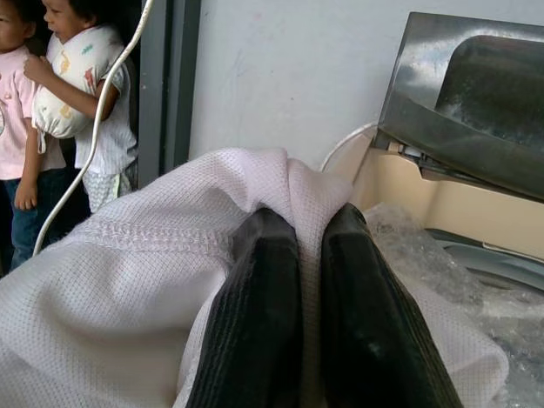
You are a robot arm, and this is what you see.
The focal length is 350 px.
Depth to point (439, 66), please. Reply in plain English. Point (439, 66) lies at roughly 16.2 inches from the camera.
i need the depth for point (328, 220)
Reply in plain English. Seen from the camera, point (328, 220) lies at a depth of 3.0 inches.
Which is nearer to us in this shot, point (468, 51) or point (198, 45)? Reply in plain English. Between point (468, 51) and point (198, 45), the lens is nearest to point (468, 51).
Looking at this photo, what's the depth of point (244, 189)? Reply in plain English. Point (244, 189) is at a depth of 3.6 inches.
